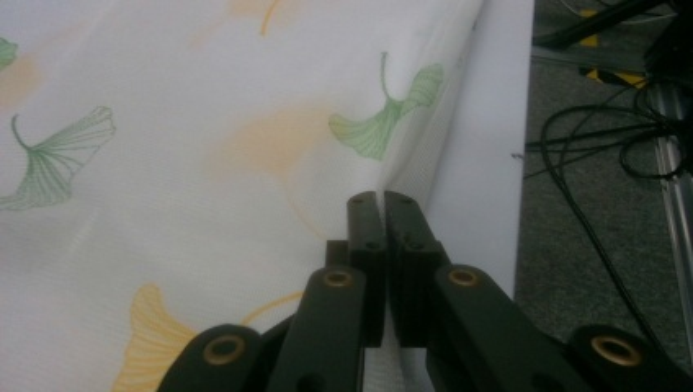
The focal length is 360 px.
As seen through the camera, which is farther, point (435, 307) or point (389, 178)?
point (389, 178)

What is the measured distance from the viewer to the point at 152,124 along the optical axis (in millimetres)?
163

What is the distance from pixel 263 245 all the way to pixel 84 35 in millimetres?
174

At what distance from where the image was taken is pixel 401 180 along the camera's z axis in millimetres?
123

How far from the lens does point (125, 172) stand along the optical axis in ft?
0.50

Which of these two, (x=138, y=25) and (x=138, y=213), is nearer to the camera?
(x=138, y=213)

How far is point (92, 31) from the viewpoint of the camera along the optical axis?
0.19m

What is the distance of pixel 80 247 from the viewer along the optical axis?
13.7 centimetres

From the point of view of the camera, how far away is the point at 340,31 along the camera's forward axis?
18.0 cm

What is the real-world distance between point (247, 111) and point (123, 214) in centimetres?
6.7

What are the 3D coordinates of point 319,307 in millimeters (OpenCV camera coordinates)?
(-5, 19, 61)

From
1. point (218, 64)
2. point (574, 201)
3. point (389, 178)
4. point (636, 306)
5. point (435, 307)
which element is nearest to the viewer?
point (435, 307)

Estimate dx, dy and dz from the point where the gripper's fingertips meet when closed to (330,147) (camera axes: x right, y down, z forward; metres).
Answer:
(-0.015, -0.026, 0.029)

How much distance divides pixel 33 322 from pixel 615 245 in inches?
40.03

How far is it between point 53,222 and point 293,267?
0.356ft

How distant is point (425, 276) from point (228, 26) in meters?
0.18

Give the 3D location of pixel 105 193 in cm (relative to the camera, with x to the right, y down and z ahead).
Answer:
(-10.0, -0.1, 14.7)

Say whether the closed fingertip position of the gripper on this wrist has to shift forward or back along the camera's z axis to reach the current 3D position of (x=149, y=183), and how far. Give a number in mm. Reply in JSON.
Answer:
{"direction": "forward", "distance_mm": 36}

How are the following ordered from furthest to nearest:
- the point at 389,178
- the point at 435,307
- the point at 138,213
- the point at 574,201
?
the point at 574,201, the point at 138,213, the point at 389,178, the point at 435,307

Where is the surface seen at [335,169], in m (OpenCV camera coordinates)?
(-0.004, -0.010, 0.133)

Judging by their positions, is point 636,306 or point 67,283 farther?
point 636,306

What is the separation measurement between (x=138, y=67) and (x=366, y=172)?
0.14m

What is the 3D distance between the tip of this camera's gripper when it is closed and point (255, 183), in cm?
4.7

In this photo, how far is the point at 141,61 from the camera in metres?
0.18

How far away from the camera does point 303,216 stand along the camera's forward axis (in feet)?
0.40

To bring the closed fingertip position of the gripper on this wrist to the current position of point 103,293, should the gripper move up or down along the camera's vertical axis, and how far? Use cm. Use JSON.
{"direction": "down", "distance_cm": 2.9}

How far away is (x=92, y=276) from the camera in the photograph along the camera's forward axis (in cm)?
13.3
